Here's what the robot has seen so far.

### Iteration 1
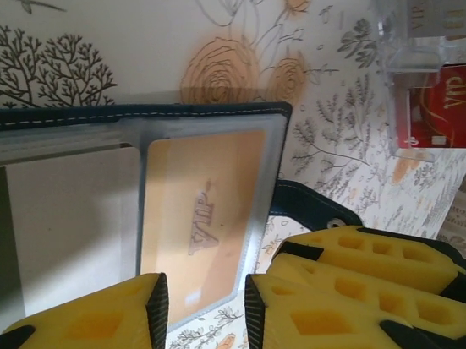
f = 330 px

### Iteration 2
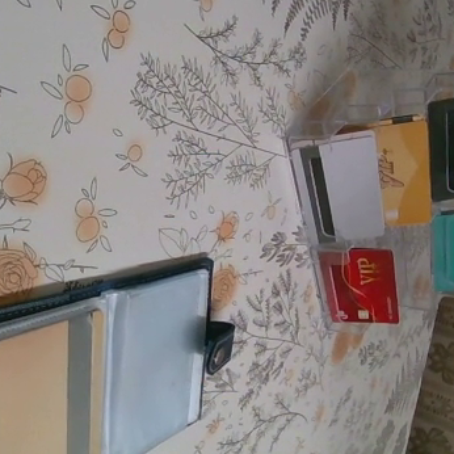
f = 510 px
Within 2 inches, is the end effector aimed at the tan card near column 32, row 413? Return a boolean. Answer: false
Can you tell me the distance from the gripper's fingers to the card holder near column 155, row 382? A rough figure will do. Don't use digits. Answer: seven inches
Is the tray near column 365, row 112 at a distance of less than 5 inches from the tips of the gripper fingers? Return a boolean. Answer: false
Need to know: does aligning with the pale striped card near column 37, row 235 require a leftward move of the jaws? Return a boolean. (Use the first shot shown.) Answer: true
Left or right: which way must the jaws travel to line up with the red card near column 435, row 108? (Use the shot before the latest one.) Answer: right
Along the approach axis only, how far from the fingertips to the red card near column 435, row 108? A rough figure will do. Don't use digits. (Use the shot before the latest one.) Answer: six inches
